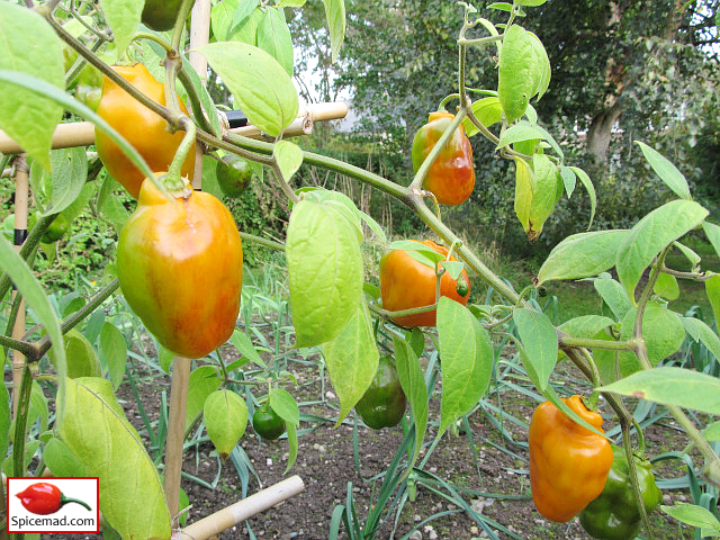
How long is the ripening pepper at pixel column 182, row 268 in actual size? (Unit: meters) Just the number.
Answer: 0.064
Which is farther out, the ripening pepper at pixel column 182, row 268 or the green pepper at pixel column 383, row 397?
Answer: green pepper
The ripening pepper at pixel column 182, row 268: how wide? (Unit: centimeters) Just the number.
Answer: 4.3
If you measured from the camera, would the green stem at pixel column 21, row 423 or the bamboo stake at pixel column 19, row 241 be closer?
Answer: green stem
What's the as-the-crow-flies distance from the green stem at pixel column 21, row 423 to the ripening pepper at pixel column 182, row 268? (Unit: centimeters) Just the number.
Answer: 15.8
